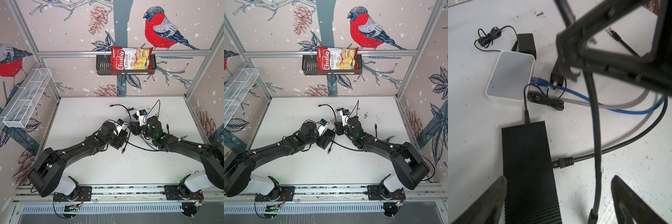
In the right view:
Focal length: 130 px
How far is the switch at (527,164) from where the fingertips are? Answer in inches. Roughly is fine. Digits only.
4

